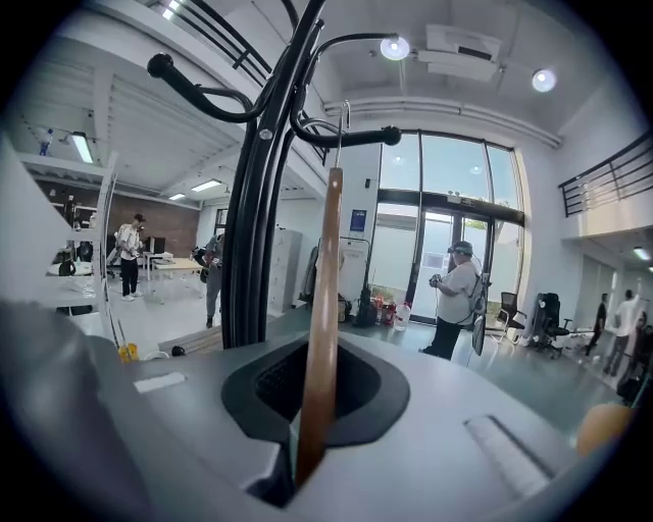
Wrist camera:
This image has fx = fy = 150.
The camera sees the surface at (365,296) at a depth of 8.9 ft.
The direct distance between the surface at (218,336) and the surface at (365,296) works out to 7.9 ft.
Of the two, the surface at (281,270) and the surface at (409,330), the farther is the surface at (281,270).
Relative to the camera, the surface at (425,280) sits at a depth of 9.0 ft.
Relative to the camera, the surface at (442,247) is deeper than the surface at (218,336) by 3.2 ft.
